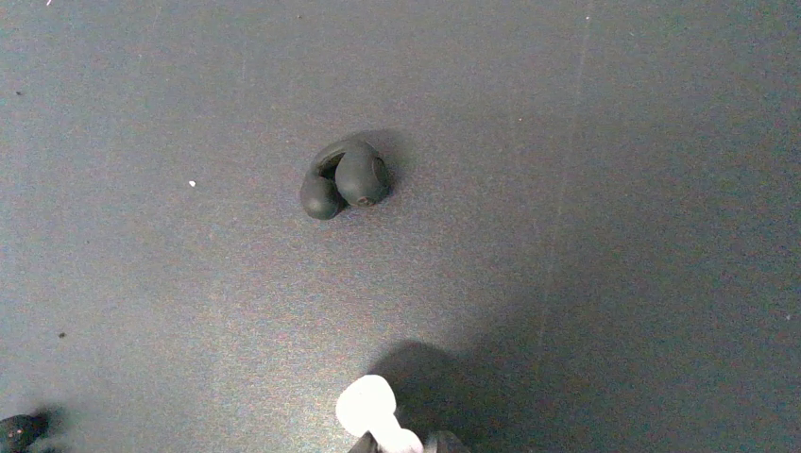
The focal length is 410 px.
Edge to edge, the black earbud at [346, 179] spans 2.5 cm.
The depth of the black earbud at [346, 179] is 11.0 cm.
